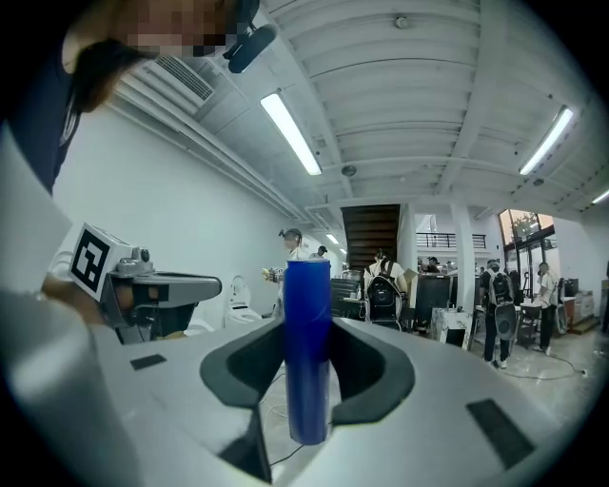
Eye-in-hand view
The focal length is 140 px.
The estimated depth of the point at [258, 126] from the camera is 156.8 cm.
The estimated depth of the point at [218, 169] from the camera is 198.2 cm.
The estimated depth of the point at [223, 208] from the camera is 220.3 cm.
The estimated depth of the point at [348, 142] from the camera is 168.9 cm.
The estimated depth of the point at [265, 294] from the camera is 297.8 cm.
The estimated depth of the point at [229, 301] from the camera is 213.4 cm.
